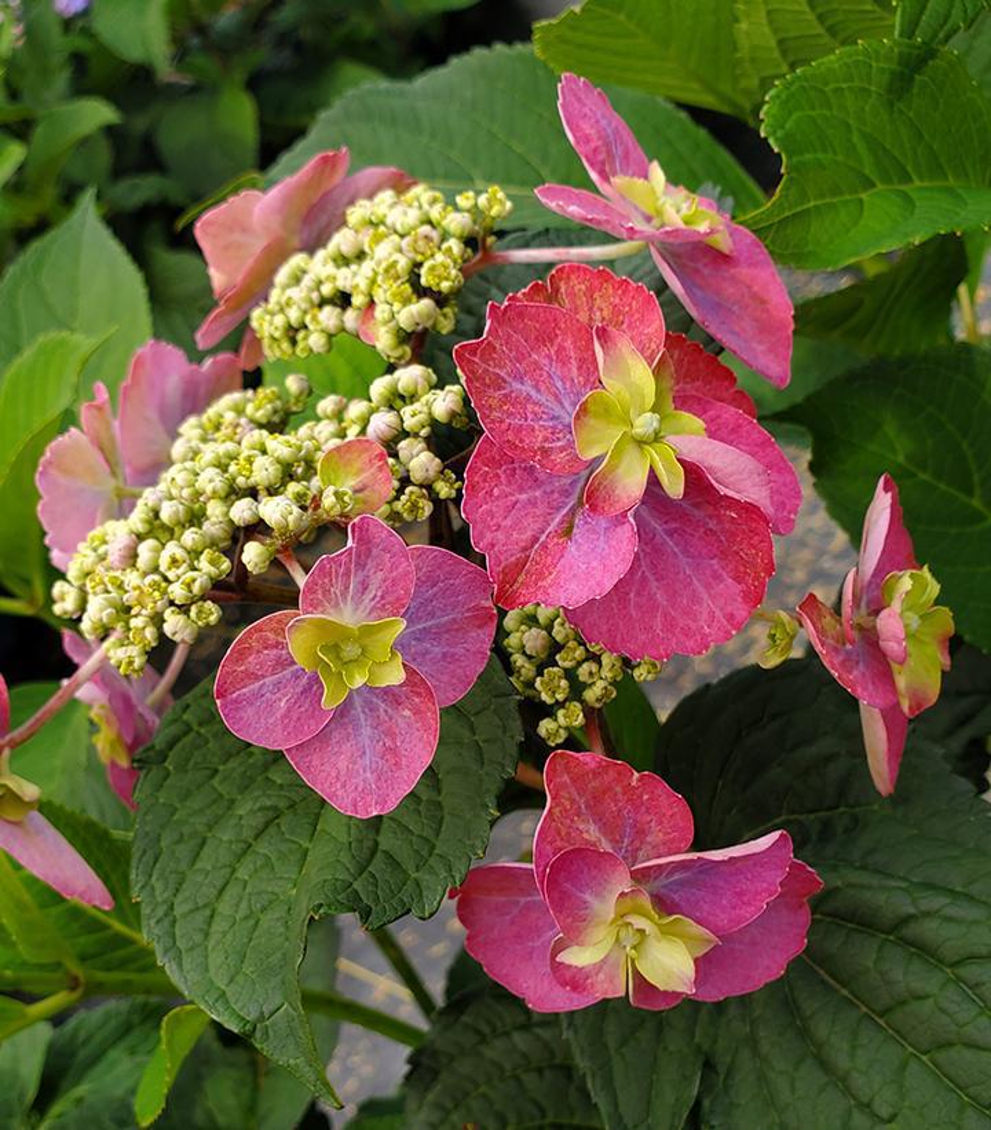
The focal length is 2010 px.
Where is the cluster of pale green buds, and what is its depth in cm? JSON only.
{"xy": [187, 526], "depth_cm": 26.4}
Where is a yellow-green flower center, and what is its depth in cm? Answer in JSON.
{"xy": [633, 420], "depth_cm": 24.5}
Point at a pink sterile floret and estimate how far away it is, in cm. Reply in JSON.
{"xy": [620, 468], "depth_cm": 24.5}
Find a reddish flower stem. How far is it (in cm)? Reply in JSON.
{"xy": [552, 255], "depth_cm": 28.5}
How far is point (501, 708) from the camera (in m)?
0.26
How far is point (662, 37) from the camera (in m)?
0.36
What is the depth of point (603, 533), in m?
0.24
